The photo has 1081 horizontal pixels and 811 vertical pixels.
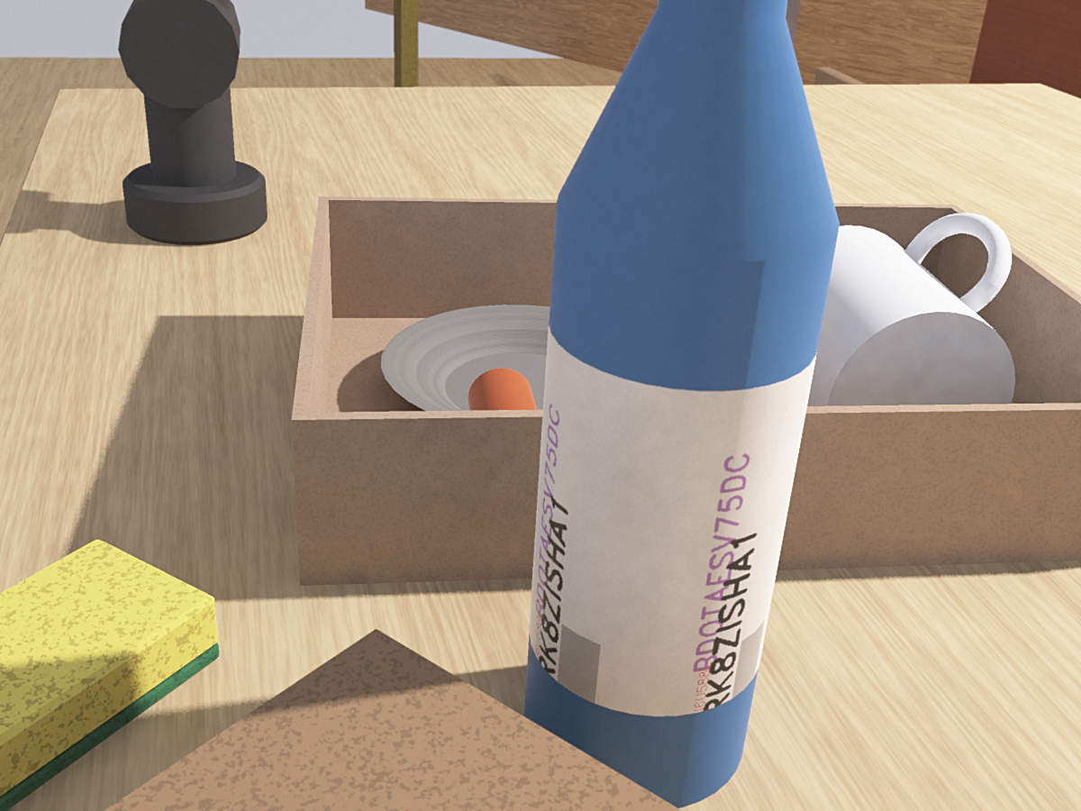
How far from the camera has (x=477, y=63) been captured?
4.782 m

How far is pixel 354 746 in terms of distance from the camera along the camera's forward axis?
0.969 ft

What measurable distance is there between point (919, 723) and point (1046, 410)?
142 millimetres

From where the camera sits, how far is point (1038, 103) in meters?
1.319

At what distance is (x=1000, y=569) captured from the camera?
0.499 m

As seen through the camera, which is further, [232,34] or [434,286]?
[232,34]

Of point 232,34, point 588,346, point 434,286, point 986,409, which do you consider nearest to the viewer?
point 588,346

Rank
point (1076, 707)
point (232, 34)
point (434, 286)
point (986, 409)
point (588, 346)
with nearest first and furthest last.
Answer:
point (588, 346) → point (1076, 707) → point (986, 409) → point (434, 286) → point (232, 34)

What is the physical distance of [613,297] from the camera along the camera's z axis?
29.5 cm

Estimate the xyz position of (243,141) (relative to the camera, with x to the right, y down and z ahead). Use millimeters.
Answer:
(-257, -229, 1009)

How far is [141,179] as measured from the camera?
0.789 m

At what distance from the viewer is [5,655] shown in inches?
14.79

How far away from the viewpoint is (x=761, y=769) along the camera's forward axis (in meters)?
0.388

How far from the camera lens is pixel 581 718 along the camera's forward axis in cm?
35.9

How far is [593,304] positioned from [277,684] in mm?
198

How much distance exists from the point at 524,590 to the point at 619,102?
23.1 centimetres

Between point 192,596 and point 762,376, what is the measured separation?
222mm

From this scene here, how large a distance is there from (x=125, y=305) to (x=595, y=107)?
2.064 ft

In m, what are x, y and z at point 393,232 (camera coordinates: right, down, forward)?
(-0.084, -0.098, 0.663)

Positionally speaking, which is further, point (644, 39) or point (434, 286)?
point (434, 286)

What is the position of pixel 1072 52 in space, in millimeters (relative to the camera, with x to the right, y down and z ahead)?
(1052, -697, 2302)

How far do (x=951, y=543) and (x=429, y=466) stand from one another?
226 mm
